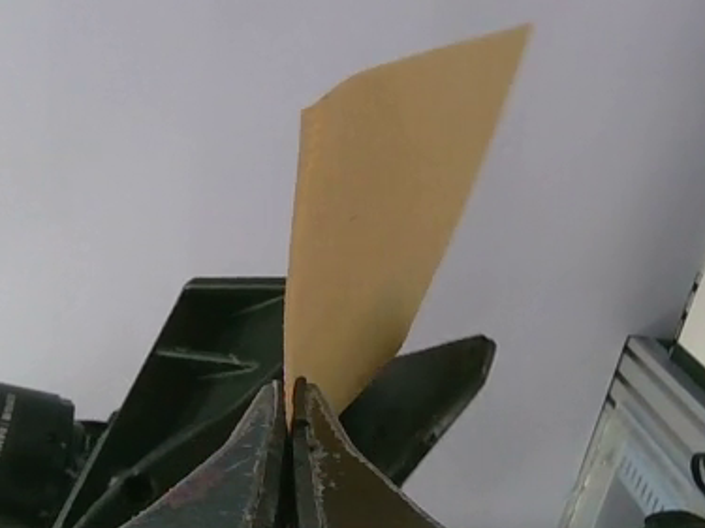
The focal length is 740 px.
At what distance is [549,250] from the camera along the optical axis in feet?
2.388

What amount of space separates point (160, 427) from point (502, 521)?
723 millimetres

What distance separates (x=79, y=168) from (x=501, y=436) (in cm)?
51.2

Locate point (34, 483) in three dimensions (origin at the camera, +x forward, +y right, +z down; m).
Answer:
(0.258, -0.116, 0.080)

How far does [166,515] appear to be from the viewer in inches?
3.09

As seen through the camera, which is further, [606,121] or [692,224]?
[692,224]

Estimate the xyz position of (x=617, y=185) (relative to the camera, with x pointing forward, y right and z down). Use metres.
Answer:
(0.708, 0.248, -0.074)

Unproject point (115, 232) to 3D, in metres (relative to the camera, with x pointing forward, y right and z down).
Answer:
(0.670, -0.218, -0.029)

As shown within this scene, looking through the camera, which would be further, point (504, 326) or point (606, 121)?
point (504, 326)

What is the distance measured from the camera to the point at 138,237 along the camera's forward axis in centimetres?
67.5

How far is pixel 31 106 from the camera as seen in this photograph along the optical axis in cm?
62.2

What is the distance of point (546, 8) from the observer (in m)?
0.643

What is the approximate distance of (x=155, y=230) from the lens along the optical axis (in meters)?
0.673

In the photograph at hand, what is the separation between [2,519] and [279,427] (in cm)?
19.3

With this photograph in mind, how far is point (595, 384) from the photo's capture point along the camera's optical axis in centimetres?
79.0

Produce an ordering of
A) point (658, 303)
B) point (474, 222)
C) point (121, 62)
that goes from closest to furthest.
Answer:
point (121, 62) < point (474, 222) < point (658, 303)

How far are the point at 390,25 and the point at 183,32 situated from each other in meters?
0.174

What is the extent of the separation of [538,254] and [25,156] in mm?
485

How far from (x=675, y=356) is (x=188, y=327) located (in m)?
0.621

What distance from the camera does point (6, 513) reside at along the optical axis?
0.253 m

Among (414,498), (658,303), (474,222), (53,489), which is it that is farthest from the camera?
(414,498)

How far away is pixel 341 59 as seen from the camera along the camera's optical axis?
639mm

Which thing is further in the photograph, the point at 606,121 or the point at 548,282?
the point at 548,282
